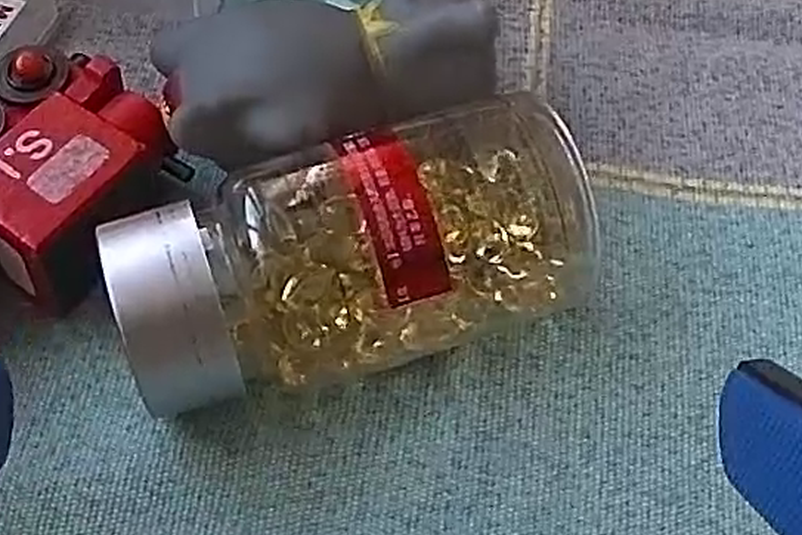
Query: Check the length of the silver cap at column 155, row 256.
Result: Estimated 3.7 centimetres.
Query: will need to grip the silver cap at column 155, row 256, how wide is it
Result: Around 1.9 centimetres, I'd say.
Query: Figure out whether the grey figurine or the silver cap at column 155, row 256 is nearer the camera.
Result: It's the silver cap.
Query: Estimate how far from the lens the red toy at column 56, row 150 is.
Result: Depth: 23.2 centimetres.
